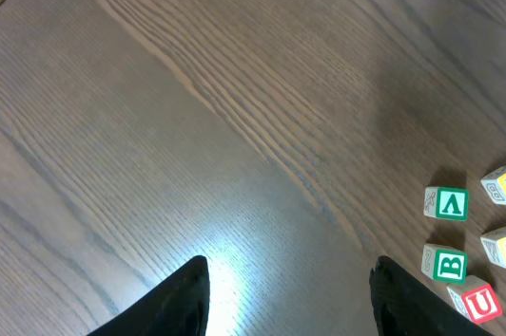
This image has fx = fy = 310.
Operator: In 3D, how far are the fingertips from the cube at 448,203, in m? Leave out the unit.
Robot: 0.254
